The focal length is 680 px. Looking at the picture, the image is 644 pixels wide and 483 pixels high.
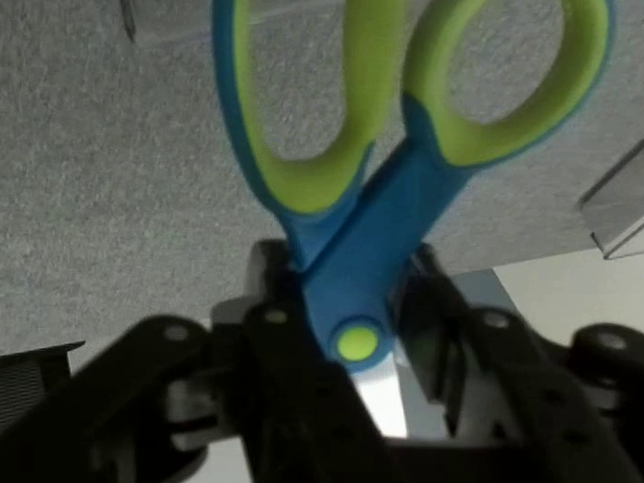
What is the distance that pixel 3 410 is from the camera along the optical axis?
99.4cm

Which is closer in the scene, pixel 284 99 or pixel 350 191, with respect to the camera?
pixel 350 191

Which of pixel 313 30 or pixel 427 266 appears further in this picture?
pixel 313 30

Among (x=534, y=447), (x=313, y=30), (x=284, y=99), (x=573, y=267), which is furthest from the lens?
(x=573, y=267)

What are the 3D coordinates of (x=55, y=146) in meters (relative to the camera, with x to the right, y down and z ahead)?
(-0.139, -0.050, 0.339)

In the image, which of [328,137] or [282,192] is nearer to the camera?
[282,192]

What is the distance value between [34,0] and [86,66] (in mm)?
44

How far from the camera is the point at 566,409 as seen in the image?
3.98 inches

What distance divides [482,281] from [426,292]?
95.0 cm

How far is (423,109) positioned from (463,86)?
1.035 ft

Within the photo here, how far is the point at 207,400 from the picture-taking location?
11.7 centimetres

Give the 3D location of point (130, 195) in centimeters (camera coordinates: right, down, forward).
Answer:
(-11.6, -2.8, 39.9)

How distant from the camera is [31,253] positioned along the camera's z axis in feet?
1.341

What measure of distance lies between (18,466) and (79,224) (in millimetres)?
339

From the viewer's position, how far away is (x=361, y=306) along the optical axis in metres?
0.160

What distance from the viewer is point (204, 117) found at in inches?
14.44

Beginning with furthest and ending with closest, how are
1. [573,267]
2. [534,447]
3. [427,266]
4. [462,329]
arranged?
[573,267], [427,266], [462,329], [534,447]

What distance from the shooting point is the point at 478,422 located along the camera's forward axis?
0.120m

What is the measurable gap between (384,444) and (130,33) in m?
0.259

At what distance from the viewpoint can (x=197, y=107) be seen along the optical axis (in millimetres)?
358

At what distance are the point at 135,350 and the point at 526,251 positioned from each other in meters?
0.691

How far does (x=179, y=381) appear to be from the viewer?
110mm

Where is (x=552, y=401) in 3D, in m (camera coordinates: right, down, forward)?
(0.032, 0.022, 0.102)
